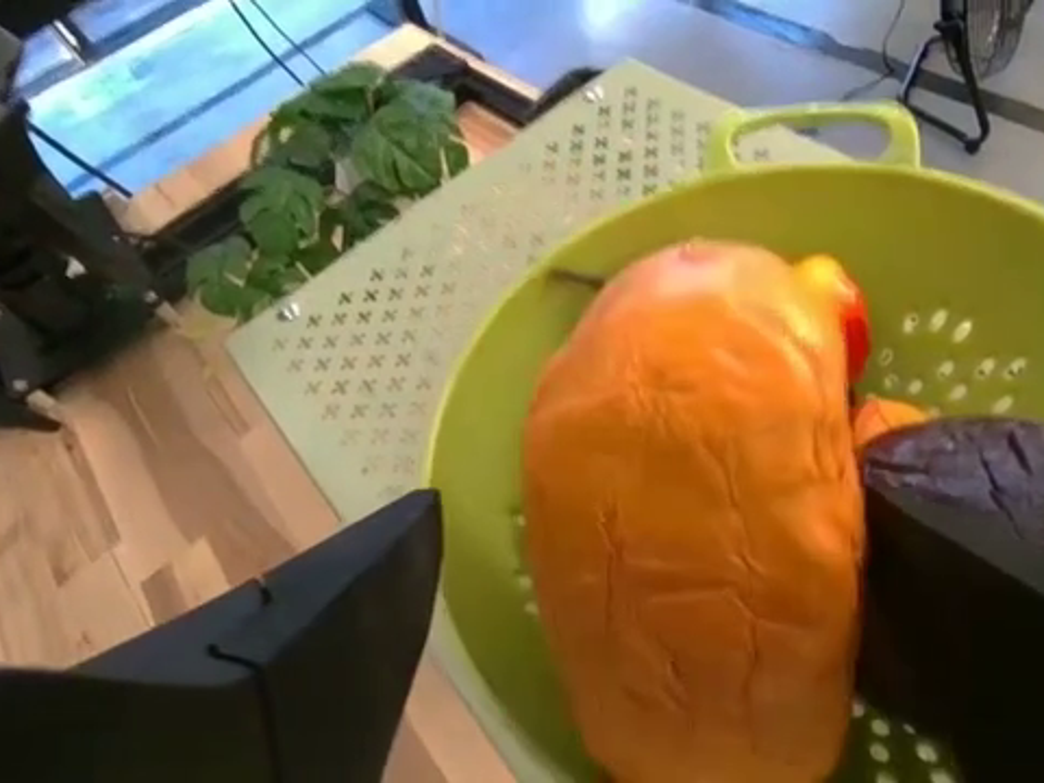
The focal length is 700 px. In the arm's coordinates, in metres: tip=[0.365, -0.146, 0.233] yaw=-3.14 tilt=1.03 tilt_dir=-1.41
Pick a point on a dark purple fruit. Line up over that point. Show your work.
Dark purple fruit: pixel (1021, 512)
Spot straight below the gripper: (667, 512)
Error right in the picture ≈ 0.052 m
Error up in the picture ≈ -0.001 m
Picture right, in the arm's axes = (cos(yaw), sin(yaw)) = (cos(-3.14), sin(-3.14)) = (-1.000, -0.002)
Picture up, in the arm's axes = (-sin(yaw), cos(yaw)) = (0.002, -1.000)
Move = error right × picture right + error up × picture up = 0.052 × (-1.000, -0.002) + (-0.001) × (0.002, -1.000) = (-0.052, 0.001) m
Goal = tip + move = (0.365, -0.146) + (-0.052, 0.001) = (0.313, -0.145) m
Distance to move = √((-0.052)² + 0.001²) = 0.052 m
Lined up already (within 0.02 m)? 0.052 ≥ 0.02, so no
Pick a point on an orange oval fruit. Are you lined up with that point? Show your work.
Orange oval fruit: pixel (694, 512)
Spot straight below the gripper: (667, 512)
Error right in the picture ≈ 0.005 m
Error up in the picture ≈ -0.008 m
Picture right, in the arm's axes = (cos(yaw), sin(yaw)) = (cos(-3.14), sin(-3.14)) = (-1.000, -0.002)
Picture up, in the arm's axes = (-sin(yaw), cos(yaw)) = (0.002, -1.000)
Move = error right × picture right + error up × picture up = 0.005 × (-1.000, -0.002) + (-0.008) × (0.002, -1.000) = (-0.005, 0.008) m
Goal = tip + move = (0.365, -0.146) + (-0.005, 0.008) = (0.360, -0.138) m
Distance to move = √((-0.005)² + 0.008²) = 0.009 m
Lined up (within 0.02 m)? 0.009 < 0.02, so yes
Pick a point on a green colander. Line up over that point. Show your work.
Green colander: pixel (492, 396)
Spot straight below the gripper: (667, 512)
Error right in the picture ≈ -0.044 m
Error up in the picture ≈ 0.048 m
Picture right, in the arm's axes = (cos(yaw), sin(yaw)) = (cos(-3.14), sin(-3.14)) = (-1.000, -0.002)
Picture up, in the arm's axes = (-sin(yaw), cos(yaw)) = (0.002, -1.000)
Move = error right × picture right + error up × picture up = -0.044 × (-1.000, -0.002) + 0.048 × (0.002, -1.000) = (0.044, -0.048) m
Goal = tip + move = (0.365, -0.146) + (0.044, -0.048) = (0.409, -0.194) m
Distance to move = √(0.044² + (-0.048)²) = 0.065 m
Lined up already (within 0.02 m)? 0.065 ≥ 0.02, so no
